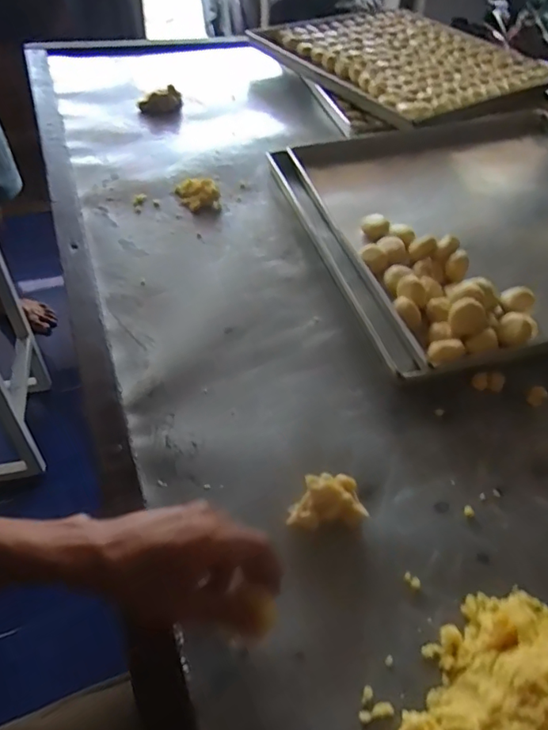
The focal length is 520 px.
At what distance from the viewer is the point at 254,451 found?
51.8 centimetres

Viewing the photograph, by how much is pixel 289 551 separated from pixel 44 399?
1.353 m

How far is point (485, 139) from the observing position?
0.921m

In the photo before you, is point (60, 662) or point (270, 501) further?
point (60, 662)

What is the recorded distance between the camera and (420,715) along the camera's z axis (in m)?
0.360

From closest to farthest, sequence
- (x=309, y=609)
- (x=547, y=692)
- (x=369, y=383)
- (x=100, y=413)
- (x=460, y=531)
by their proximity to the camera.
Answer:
(x=547, y=692), (x=309, y=609), (x=460, y=531), (x=100, y=413), (x=369, y=383)

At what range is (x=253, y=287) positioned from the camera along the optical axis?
68.3cm

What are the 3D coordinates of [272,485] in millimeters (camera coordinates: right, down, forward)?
(-2, 114, 492)

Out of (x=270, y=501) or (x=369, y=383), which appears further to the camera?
(x=369, y=383)

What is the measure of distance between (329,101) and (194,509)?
89.9 cm

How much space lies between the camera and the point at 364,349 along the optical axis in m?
0.625

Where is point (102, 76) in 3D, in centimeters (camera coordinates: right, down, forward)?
(-38.5, -64.8, 117.9)

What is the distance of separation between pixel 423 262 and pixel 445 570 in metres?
0.402

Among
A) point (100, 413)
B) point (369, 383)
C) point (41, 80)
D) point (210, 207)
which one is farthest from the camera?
point (41, 80)

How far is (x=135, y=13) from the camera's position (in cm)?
206.7

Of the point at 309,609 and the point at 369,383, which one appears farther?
the point at 369,383

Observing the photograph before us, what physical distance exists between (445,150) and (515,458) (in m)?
0.585

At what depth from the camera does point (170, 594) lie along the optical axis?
343 millimetres

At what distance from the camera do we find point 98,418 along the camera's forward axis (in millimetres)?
516

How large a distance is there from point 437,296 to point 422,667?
0.417 m

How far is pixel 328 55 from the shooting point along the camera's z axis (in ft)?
3.620

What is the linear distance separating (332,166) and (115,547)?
2.366 ft

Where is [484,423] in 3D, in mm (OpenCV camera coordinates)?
(228, 63, 558)
